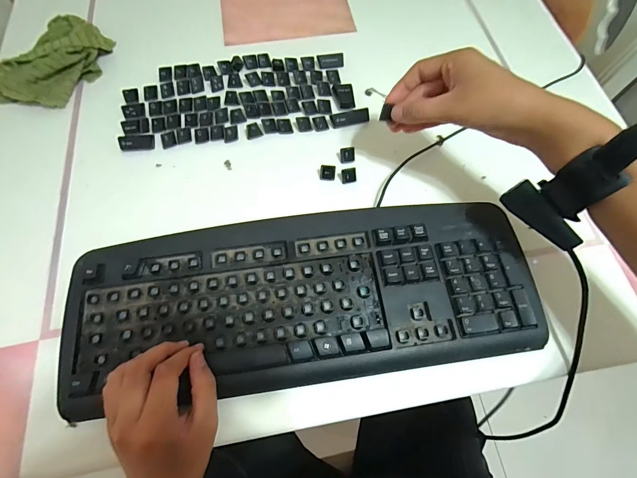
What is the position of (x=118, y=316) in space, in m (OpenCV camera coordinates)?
(-0.188, 0.073, 0.310)

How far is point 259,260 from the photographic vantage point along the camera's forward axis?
0.338 metres

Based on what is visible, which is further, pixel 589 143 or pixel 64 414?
pixel 64 414

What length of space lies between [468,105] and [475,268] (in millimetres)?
153

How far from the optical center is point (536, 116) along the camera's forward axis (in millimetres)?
260

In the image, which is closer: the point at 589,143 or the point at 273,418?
the point at 589,143

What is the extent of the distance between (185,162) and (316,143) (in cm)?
16.2

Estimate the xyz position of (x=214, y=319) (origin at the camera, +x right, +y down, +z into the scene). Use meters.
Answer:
(-0.099, 0.077, 0.313)

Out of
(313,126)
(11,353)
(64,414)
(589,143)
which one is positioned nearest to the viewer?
(589,143)

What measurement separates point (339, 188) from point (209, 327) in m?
0.205

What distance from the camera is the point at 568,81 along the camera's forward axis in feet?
1.574

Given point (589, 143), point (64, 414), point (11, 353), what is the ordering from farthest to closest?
point (11, 353), point (64, 414), point (589, 143)

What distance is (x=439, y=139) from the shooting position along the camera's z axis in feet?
1.382

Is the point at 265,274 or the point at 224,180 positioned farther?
the point at 224,180

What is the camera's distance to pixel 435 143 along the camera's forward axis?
41.3 centimetres

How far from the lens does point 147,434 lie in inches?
9.20

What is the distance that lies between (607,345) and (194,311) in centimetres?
42.2

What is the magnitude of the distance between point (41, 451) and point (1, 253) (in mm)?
246

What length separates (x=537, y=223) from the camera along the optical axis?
0.294 m

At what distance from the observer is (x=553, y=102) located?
25.5cm

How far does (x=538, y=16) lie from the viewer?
20.65 inches

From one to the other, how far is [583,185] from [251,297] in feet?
0.970

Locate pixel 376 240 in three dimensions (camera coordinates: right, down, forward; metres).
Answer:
(0.059, 0.002, 0.341)
